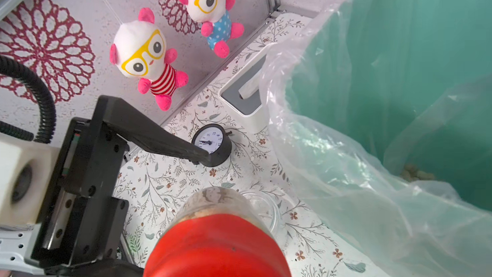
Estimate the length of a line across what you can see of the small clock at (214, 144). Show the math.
True span ≈ 9.4 cm
Opposite edges: (206, 125), (222, 162)
Span in the image = √((222 - 206)² + (162 - 125)²) = 40 px
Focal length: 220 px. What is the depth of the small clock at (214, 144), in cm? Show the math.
Distance from the camera = focal length · true span / span in the image = 220 · 9.4 / 40 = 51.7 cm
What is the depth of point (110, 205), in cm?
17.8
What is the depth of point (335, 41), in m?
0.21
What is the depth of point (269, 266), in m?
0.08
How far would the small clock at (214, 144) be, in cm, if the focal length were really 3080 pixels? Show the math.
Distance from the camera = focal length · true span / span in the image = 3080 · 9.4 / 40 = 723.8 cm
